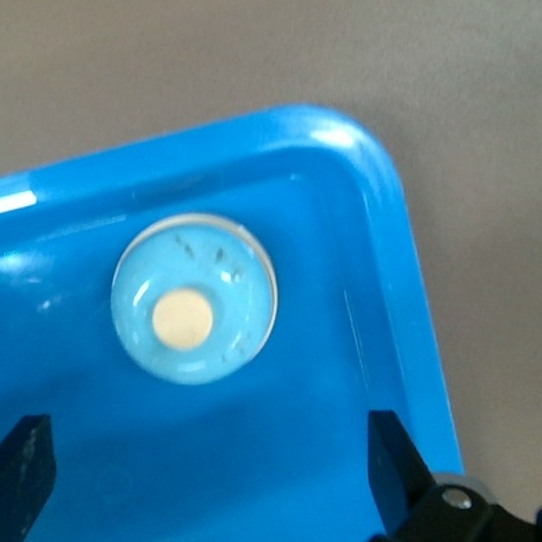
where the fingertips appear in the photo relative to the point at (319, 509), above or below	above
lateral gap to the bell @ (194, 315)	0.6 cm to the left
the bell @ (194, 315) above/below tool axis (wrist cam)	2.9 cm up
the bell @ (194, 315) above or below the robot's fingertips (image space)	above
